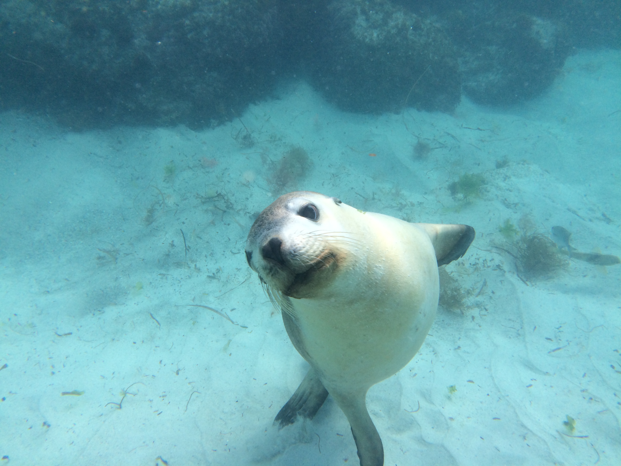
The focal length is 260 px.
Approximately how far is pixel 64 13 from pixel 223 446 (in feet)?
27.9

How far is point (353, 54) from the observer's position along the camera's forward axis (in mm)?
7152

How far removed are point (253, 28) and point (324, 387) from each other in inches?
305

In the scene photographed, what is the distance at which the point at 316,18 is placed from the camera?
745 centimetres

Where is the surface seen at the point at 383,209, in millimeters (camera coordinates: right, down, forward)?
(1359, -432, 4746)

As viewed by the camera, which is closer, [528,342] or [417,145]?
[528,342]

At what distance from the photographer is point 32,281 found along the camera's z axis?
3996 mm

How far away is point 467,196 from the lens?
505 centimetres

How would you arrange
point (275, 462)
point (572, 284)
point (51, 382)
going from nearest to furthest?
point (275, 462) → point (51, 382) → point (572, 284)

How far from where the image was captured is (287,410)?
2.46 metres

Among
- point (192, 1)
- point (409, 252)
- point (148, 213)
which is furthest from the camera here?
point (192, 1)

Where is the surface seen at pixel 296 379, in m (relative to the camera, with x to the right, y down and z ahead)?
(-0.16, 1.63, 2.86)

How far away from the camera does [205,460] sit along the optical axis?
2285 millimetres

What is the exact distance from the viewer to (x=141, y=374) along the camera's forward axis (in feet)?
9.81

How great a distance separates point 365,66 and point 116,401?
28.4 ft

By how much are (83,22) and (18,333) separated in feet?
20.6

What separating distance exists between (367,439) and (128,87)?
8145 millimetres

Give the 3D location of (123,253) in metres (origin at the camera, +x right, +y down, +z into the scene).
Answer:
(-3.12, 0.34, 4.27)

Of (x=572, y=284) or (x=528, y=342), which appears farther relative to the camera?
(x=572, y=284)

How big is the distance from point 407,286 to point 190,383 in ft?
8.90

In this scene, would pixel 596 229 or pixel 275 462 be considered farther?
pixel 596 229

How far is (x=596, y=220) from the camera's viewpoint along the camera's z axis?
510 cm

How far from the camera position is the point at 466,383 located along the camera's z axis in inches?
107
